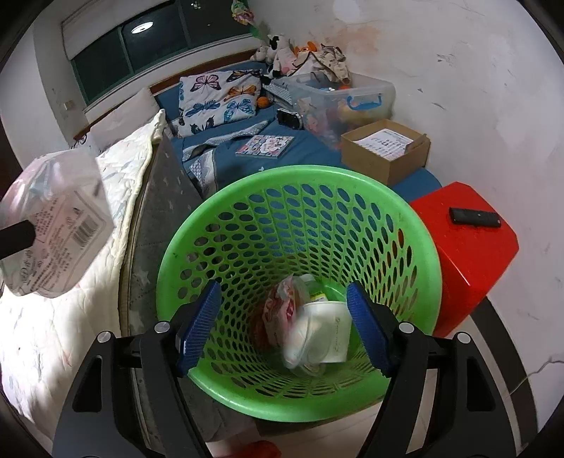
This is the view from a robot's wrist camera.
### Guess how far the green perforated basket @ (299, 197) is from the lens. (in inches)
It's 11.3 inches away.

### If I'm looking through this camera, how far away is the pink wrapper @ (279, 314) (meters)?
I'd say 0.290 meters.

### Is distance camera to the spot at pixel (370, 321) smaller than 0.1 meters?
Yes.

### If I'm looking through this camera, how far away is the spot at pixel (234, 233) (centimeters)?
Its depth is about 28.4 centimeters.

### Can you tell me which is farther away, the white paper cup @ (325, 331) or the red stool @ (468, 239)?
It would be the red stool.

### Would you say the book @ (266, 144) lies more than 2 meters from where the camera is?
No.

